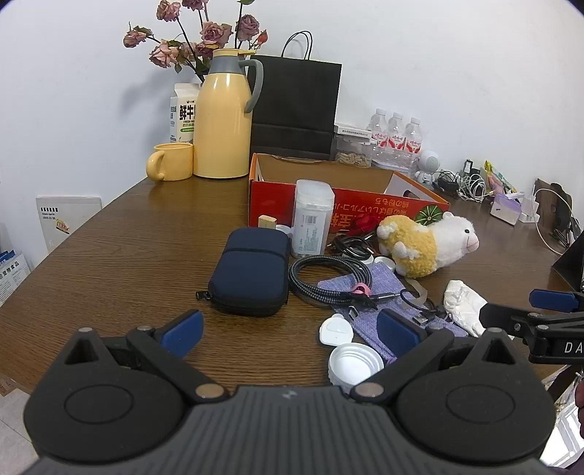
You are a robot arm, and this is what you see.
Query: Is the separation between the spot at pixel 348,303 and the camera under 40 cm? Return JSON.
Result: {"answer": true}
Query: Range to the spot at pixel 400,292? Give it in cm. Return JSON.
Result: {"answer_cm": 27.9}
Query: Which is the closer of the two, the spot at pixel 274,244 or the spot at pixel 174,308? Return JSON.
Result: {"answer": "spot at pixel 174,308"}
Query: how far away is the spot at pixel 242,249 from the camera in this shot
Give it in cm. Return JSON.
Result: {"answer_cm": 28.8}
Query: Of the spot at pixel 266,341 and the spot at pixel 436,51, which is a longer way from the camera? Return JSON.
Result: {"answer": "spot at pixel 436,51"}
